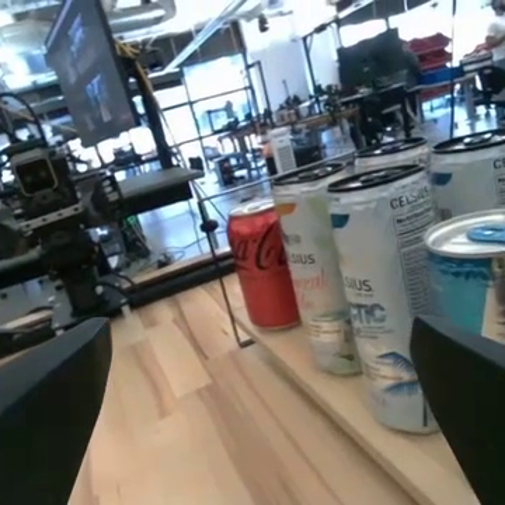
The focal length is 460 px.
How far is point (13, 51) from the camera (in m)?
4.866
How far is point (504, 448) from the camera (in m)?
0.076
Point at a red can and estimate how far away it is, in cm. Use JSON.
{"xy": [253, 225], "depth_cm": 41.7}
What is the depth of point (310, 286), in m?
0.337
